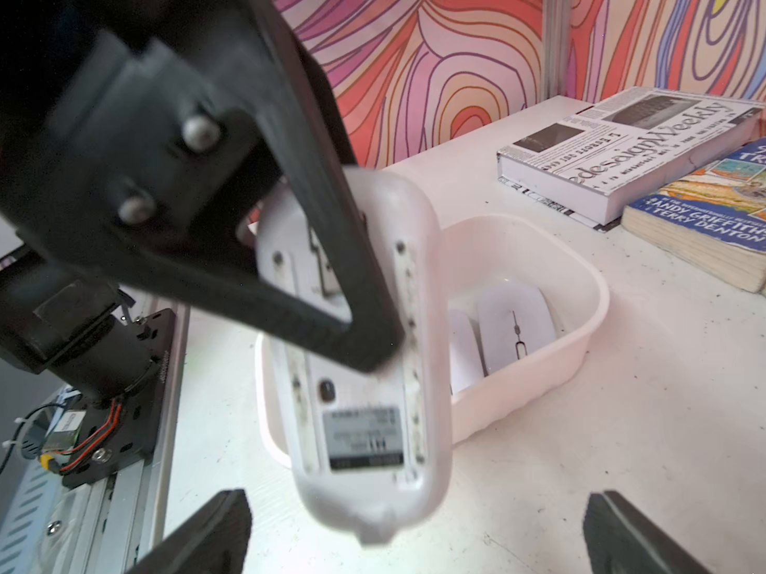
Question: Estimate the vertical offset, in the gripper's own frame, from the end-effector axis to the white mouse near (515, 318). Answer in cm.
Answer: You'd move 4.3 cm down.

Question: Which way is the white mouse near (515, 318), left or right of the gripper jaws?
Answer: It's right for the white mouse near (515, 318).

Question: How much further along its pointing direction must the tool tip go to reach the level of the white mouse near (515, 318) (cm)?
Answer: Around 18.9 cm forward.

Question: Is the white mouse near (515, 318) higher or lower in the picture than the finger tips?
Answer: The white mouse near (515, 318) is higher in the picture.

